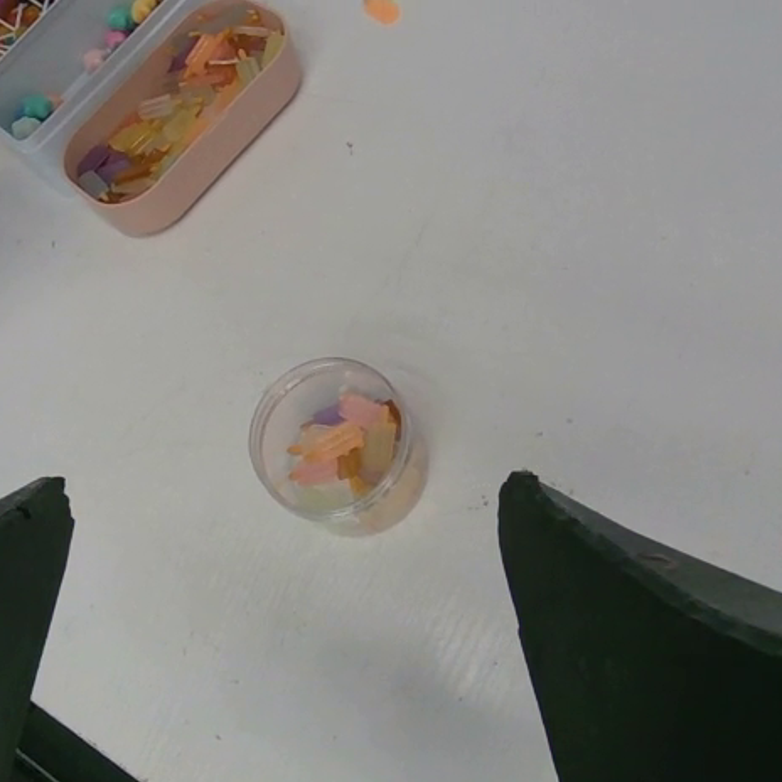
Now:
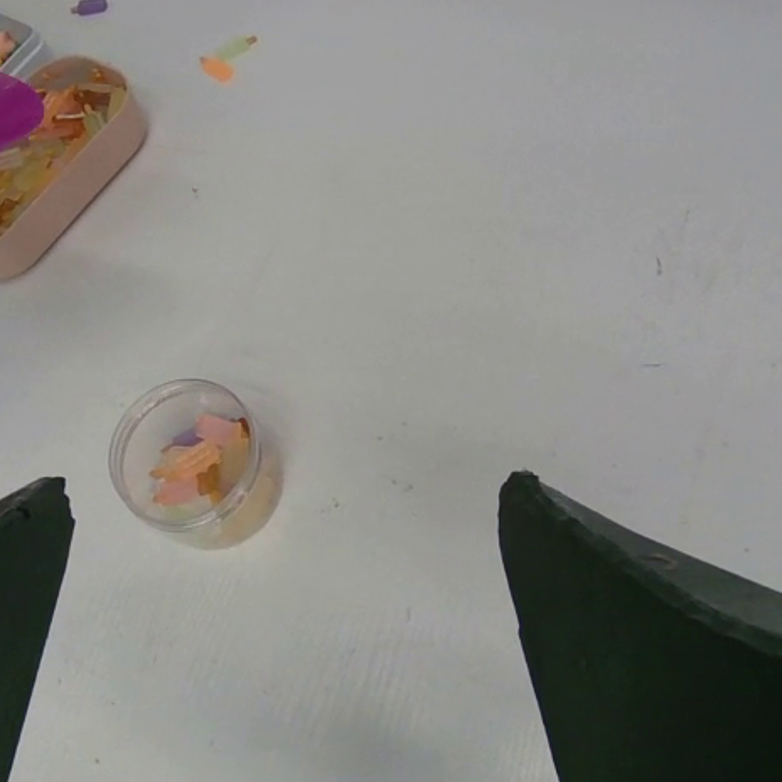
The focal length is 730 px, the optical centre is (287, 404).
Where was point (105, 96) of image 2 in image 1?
[261, 41]
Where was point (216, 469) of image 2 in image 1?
[358, 453]
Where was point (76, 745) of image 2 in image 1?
[199, 719]
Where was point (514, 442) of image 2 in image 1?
[697, 452]
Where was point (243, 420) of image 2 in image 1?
[391, 403]
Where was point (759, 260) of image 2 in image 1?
out of view
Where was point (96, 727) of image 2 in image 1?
[220, 703]
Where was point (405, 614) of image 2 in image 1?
hidden
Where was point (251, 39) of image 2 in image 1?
out of view
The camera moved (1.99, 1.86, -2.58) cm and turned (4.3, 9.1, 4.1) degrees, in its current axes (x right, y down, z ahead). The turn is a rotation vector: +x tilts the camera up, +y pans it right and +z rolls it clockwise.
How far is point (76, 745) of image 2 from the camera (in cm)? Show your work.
In image 1: (199, 719)
Lens distortion: small
With the camera's turn undone = (199, 719) rotated by (-4.3, -9.1, -4.1) degrees = (99, 808)
Disparity in y = 808 - 745 = 63 px
Pixels from centre = 808 - 404 = 404 px
Depth = (focal length × move down - pixels from centre × move ahead) / disparity = (730 × 1.86 - 404 × (-2.58)) / 63 = (1357.8 - (-1042.32)) / 63 = 2400.12 / 63 = 38.1 cm
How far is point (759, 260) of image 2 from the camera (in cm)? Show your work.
In image 1: out of view, so can't triangulate
Depth ≈ 42.5 cm
